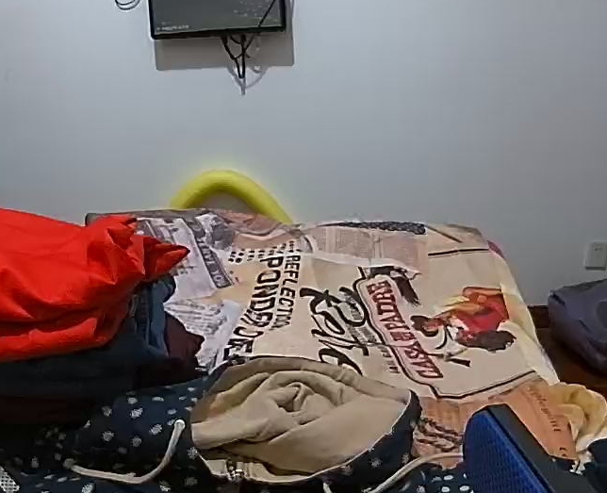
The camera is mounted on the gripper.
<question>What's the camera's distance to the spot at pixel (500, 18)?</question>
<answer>Around 153.1 centimeters.</answer>
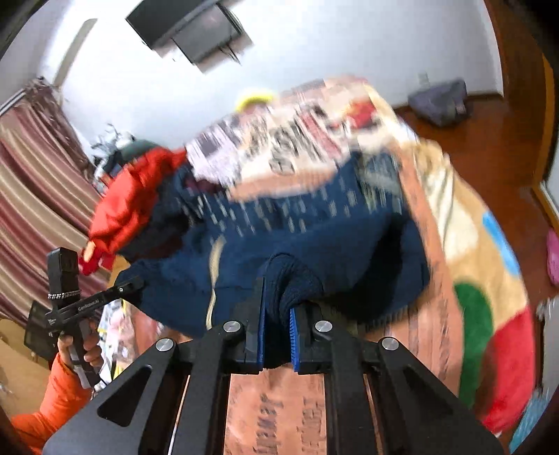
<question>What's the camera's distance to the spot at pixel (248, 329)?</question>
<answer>Around 8.0 centimeters.</answer>
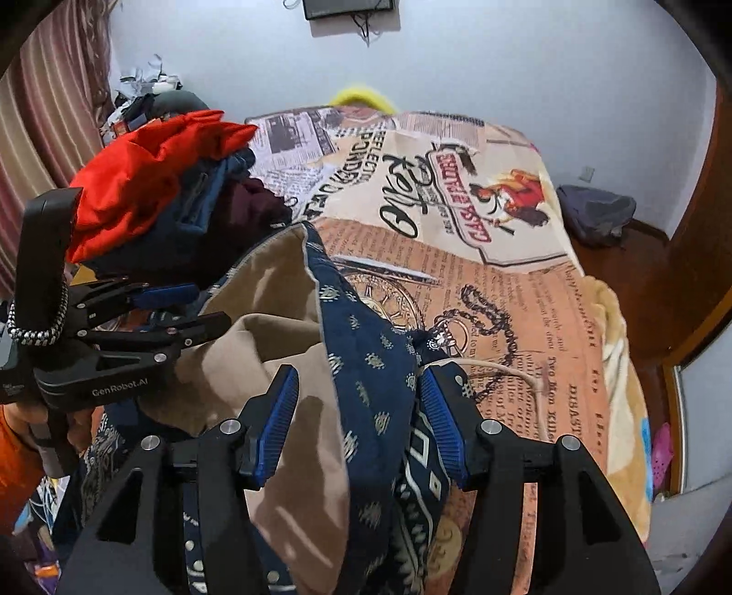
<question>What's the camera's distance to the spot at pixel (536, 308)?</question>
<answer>Around 25.4 centimeters.</answer>
